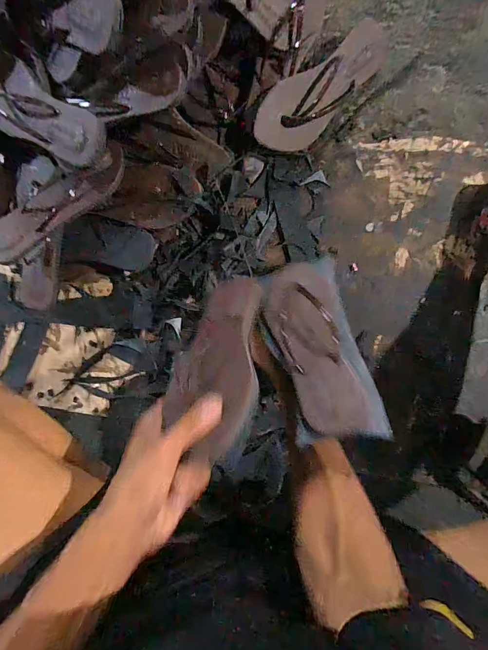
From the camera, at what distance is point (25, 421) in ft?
1.120

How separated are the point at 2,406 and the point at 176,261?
336 mm

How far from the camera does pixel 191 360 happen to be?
0.596 m

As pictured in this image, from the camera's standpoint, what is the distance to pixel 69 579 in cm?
26.9

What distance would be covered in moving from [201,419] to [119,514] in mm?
101

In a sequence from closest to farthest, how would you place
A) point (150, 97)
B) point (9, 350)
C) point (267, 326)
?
1. point (267, 326)
2. point (150, 97)
3. point (9, 350)

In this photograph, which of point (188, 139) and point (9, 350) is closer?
point (188, 139)

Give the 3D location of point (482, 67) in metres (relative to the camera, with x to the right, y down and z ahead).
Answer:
(0.376, -0.406, 0.551)

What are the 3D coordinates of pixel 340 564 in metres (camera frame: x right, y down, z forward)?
(0.087, 0.217, 0.316)

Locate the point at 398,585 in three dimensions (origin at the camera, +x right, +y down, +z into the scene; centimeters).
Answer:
(13.6, 23.0, 30.8)

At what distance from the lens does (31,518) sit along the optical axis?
0.341 metres

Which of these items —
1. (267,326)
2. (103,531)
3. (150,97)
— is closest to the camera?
(103,531)

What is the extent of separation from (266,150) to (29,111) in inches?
13.61

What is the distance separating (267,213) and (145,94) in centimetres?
24.0

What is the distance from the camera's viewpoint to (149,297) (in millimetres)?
596

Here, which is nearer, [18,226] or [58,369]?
[18,226]

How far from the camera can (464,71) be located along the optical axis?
0.558 metres

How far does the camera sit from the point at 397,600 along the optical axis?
30.1 cm

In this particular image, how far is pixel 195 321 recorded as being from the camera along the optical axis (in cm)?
59.7

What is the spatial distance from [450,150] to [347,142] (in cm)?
15.6

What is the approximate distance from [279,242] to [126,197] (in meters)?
0.250

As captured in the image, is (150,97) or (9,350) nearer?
(150,97)

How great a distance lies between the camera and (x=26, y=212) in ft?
1.699
